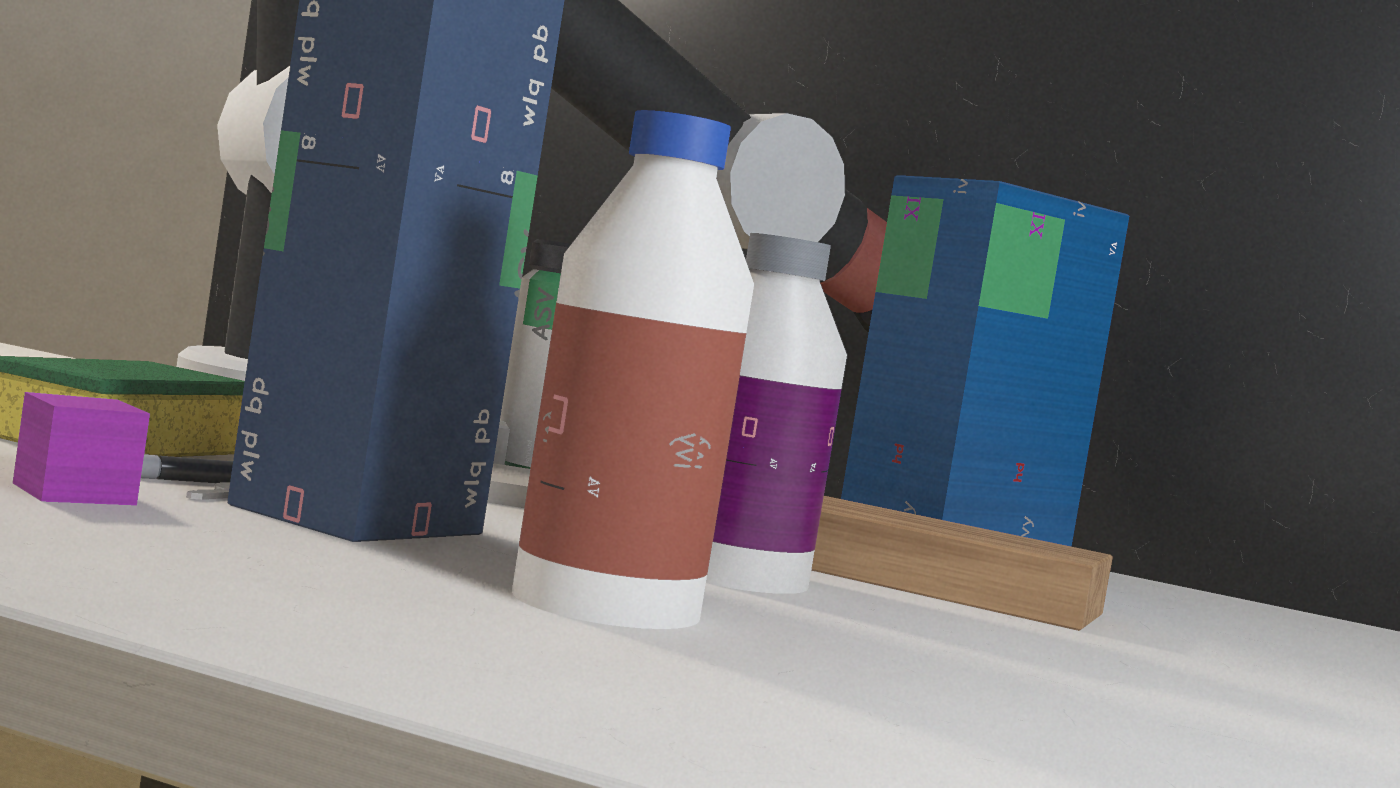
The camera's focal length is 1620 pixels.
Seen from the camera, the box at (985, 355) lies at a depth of 68.4 centimeters.
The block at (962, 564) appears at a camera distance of 61.9 centimeters.
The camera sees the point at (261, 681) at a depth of 36.4 centimeters.
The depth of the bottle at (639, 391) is 47.6 centimeters.
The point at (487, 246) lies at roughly 57.8 centimeters from the camera.
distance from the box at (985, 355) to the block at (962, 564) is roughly 10.6 centimeters
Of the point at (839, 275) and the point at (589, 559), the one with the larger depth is the point at (839, 275).
